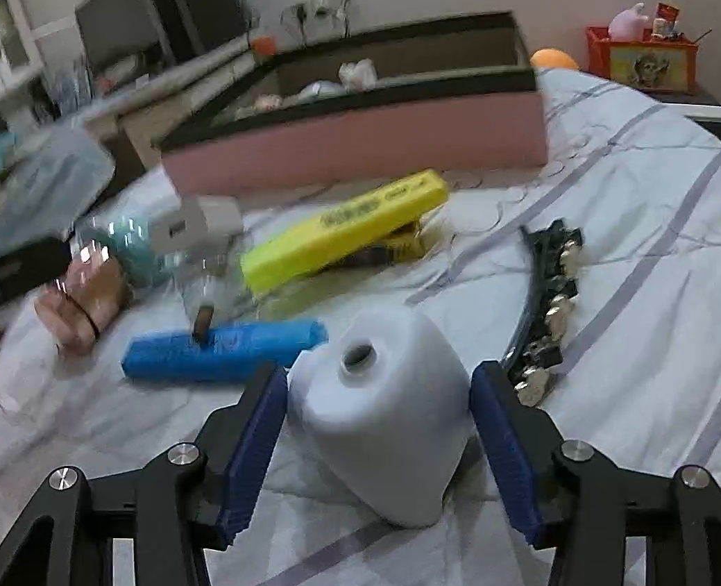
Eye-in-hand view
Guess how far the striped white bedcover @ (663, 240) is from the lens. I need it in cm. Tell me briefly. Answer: About 15.4 cm.
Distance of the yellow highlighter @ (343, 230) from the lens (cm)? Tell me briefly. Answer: 18.8 cm from the camera.
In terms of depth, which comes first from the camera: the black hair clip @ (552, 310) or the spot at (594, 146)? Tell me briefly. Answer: Looks like the black hair clip @ (552, 310).
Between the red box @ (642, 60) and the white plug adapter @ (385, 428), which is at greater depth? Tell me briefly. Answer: It's the red box.
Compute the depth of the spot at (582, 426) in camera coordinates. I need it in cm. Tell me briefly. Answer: Somewhere near 11.3 cm.
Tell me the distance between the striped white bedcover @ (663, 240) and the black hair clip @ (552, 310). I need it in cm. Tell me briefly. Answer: It comes to 7.4 cm.
